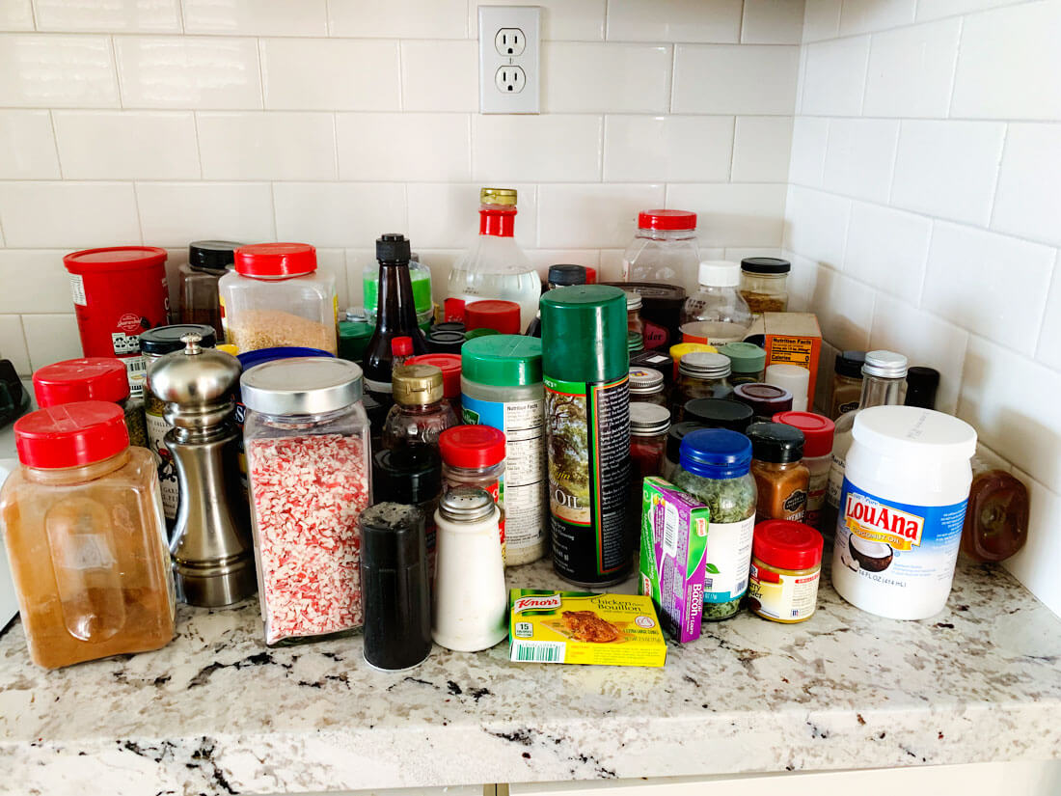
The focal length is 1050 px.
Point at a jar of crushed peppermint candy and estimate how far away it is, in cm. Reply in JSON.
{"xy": [308, 495], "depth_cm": 73.3}
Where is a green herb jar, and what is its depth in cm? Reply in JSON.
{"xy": [727, 509], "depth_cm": 75.1}
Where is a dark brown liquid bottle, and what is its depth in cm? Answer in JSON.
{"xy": [392, 315], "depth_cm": 99.1}
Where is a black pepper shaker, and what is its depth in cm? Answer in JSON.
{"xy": [394, 586], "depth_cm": 71.6}
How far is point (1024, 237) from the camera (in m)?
0.802
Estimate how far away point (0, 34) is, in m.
1.086
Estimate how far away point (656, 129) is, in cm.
119.0
